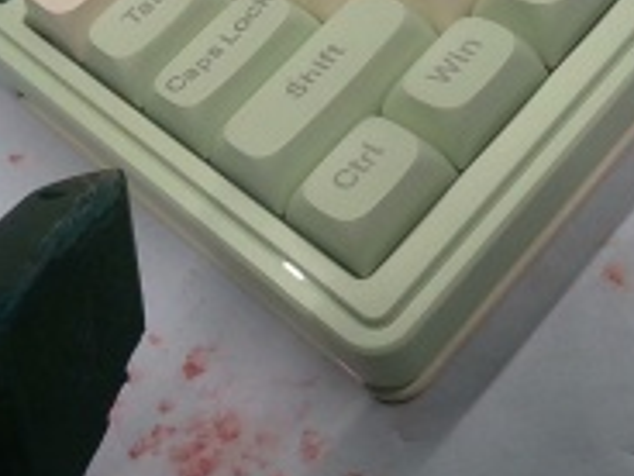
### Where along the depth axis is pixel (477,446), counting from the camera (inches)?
4.6 in

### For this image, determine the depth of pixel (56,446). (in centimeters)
8.1 cm

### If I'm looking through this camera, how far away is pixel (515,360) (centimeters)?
12.1 cm

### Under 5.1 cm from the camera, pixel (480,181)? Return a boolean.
False

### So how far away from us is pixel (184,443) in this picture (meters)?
0.132 m

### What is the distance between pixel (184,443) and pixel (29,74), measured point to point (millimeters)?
79 mm

